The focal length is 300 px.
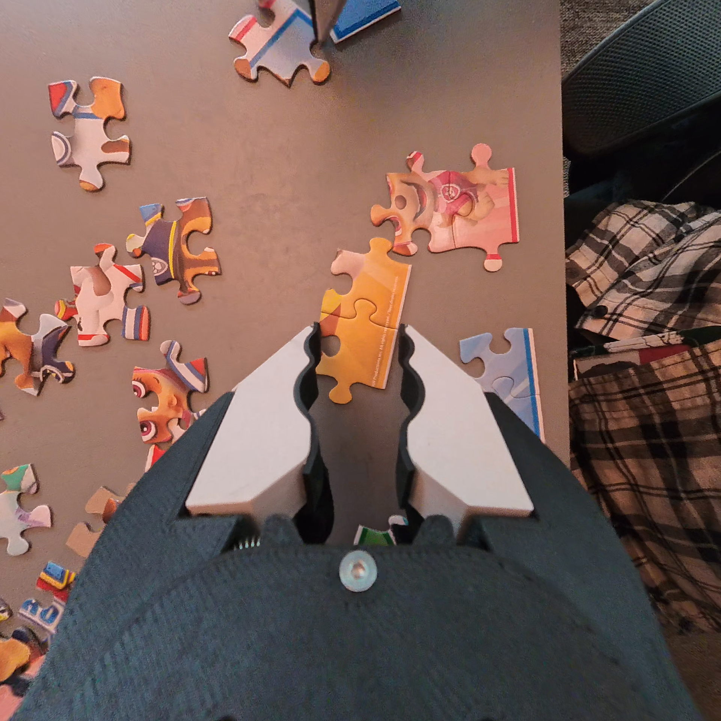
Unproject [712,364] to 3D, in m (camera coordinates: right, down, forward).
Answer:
(0.203, 0.002, 0.174)

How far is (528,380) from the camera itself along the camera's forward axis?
159 millimetres

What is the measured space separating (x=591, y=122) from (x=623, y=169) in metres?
0.208

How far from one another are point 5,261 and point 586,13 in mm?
1455

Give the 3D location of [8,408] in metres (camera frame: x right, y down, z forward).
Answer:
(-0.174, 0.024, 0.149)

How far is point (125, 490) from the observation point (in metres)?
0.153

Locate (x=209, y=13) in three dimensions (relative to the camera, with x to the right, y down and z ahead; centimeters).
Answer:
(-7.4, -17.0, 14.8)

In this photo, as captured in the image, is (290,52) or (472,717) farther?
(290,52)

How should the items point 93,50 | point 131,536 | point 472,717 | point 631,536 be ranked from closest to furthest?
point 472,717 → point 131,536 → point 93,50 → point 631,536

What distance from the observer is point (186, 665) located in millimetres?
40

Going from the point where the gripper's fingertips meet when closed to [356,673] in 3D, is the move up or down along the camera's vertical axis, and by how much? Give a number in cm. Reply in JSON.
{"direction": "down", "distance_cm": 5.6}

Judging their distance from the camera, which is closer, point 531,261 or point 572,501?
point 572,501

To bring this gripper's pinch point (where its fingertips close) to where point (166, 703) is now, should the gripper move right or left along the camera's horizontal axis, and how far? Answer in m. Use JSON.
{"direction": "left", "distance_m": 0.024}

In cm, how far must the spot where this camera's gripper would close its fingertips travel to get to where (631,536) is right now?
29.8

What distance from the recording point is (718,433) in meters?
0.173

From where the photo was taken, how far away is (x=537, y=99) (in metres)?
0.155

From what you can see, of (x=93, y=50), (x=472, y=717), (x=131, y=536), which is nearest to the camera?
(x=472, y=717)

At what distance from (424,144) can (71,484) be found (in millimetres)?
247

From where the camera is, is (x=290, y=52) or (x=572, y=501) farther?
(x=290, y=52)

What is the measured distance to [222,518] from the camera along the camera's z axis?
61 mm

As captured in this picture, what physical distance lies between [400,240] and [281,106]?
89mm

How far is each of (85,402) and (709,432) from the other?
34.3 cm

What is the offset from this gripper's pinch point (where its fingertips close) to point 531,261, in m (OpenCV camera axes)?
(0.089, -0.036, 0.006)

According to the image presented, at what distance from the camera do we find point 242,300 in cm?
15.3

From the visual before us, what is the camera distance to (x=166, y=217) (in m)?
0.150

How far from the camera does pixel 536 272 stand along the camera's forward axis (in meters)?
0.158
